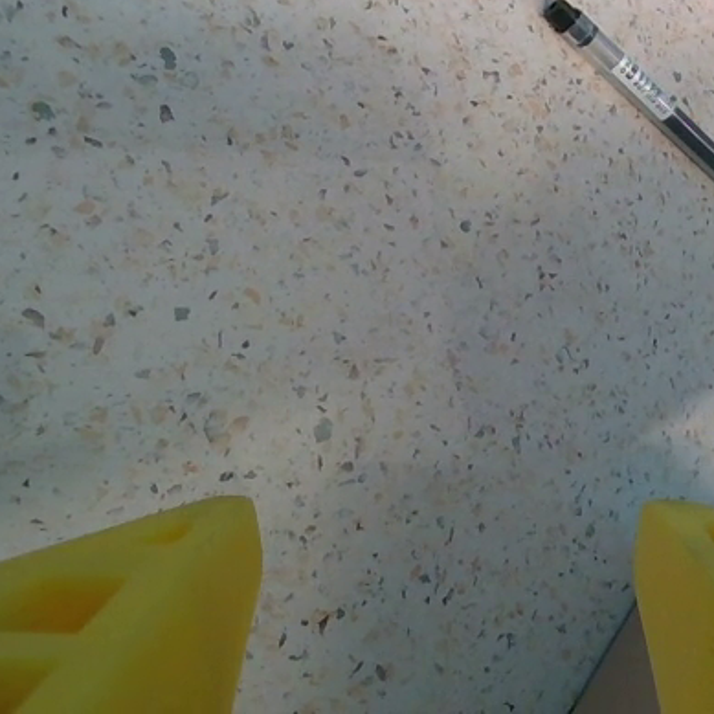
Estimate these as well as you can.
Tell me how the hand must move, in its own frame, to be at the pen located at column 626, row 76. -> Right 5.4 cm, up 2.7 cm, forward 15.4 cm.
